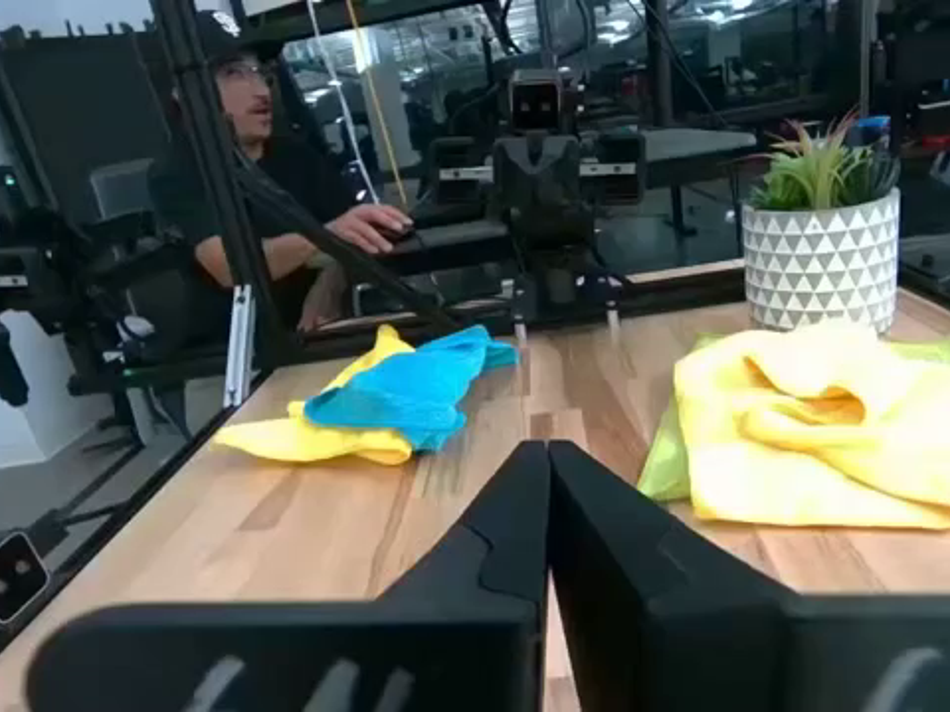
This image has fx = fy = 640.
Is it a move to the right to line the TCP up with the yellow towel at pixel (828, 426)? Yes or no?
Yes.

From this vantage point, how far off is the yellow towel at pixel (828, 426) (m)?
0.420 metres.

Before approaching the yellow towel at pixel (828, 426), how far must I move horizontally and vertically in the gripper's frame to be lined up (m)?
Right: 0.212 metres, down: 0.134 metres.

